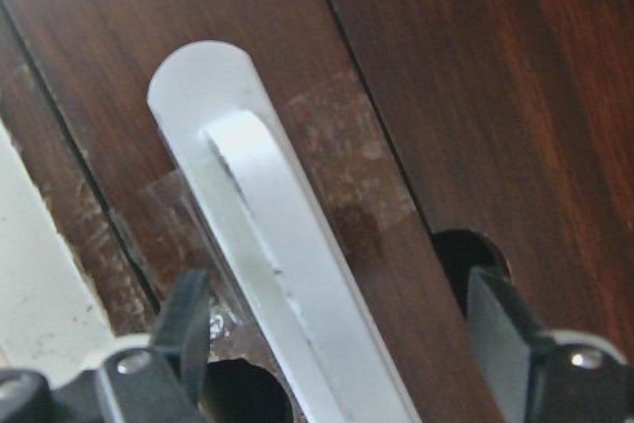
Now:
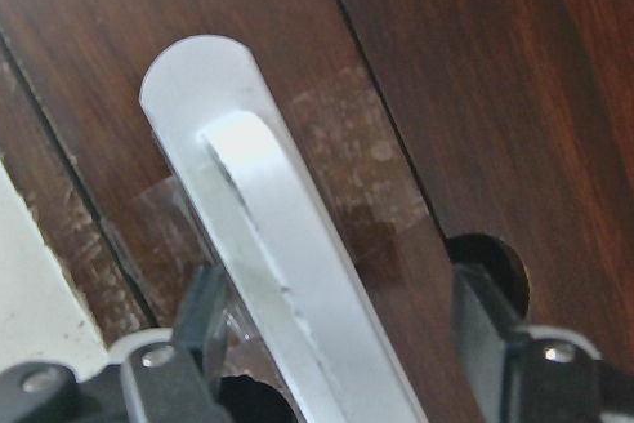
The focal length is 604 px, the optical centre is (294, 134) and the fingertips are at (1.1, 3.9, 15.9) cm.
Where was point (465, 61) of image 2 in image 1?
[451, 67]
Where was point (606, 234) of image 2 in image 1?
[585, 232]
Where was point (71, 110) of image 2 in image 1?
[84, 108]
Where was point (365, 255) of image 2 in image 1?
[355, 248]
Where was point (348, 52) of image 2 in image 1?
[341, 58]
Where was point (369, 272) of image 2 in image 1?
[359, 264]
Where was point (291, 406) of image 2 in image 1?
[285, 389]
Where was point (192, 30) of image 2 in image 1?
[196, 36]
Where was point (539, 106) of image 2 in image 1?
[520, 110]
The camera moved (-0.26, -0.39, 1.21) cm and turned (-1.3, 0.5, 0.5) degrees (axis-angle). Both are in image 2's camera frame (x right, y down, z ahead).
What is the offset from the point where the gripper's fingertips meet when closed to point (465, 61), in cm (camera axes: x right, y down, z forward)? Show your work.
In image 1: (451, 67)
Lens distortion: small
Without the rotation = (451, 67) rotated by (1.3, -0.5, -0.5) degrees = (445, 52)
Shift in x = 445 - 465 = -20 px
Pixels from centre = 445 - 294 = 151 px
Depth = (focal length * move right - pixels from centre * move ahead) / shift = (604 * (-0.26) - 151 * 1.21) / (-20) = (-157.04 - 182.71) / (-20) = -339.75 / (-20) = 17.0 cm
Right of the camera = (x - centre x) * depth / focal length = (465 - 294) * 17.0 / 604 = 4.8 cm
Down from the camera = (y - centre y) * depth / focal length = (61 - 134) * 17.0 / 604 = -2.1 cm
Offset = (right, down, depth) - fingertips = (4.8, -2.1, 17.0) - (1.1, 3.9, 15.9) = (3.7, -6.0, 1.1) cm
Between the fingers? no
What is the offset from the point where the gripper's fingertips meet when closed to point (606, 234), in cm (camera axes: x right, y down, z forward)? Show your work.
In image 1: (585, 232)
Lens distortion: small
Without the rotation = (585, 232) rotated by (1.3, -0.5, -0.5) degrees = (578, 215)
Shift in x = 578 - 606 = -28 px
Pixels from centre = 578 - 294 = 284 px
Depth = (focal length * move right - pixels from centre * move ahead) / shift = (604 * (-0.26) - 284 * 1.21) / (-28) = (-157.04 - 343.64) / (-28) = -500.68 / (-28) = 17.9 cm
Right of the camera = (x - centre x) * depth / focal length = (606 - 294) * 17.9 / 604 = 9.2 cm
Down from the camera = (y - centre y) * depth / focal length = (234 - 134) * 17.9 / 604 = 3.0 cm
Offset = (right, down, depth) - fingertips = (9.2, 3.0, 17.9) - (1.1, 3.9, 15.9) = (8.1, -0.9, 2.0) cm
Between the fingers? no
